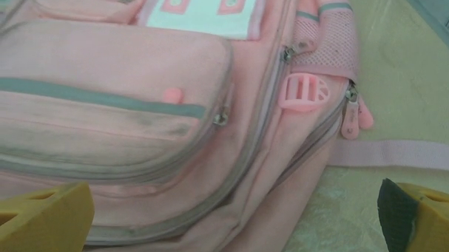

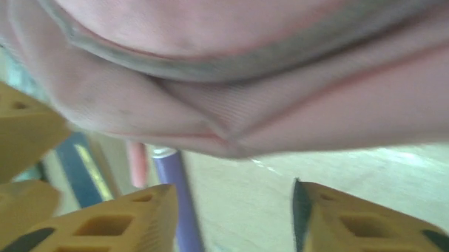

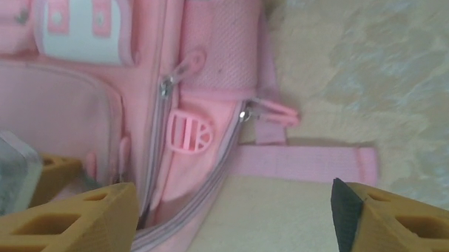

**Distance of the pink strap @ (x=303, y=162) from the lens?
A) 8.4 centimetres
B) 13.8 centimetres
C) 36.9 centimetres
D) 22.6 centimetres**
D)

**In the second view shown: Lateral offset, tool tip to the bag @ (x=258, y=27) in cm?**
Right 0.4 centimetres.

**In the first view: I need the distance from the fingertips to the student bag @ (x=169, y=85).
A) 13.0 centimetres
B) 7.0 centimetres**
A)

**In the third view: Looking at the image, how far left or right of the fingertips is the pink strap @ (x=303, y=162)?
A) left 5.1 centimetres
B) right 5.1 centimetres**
B)

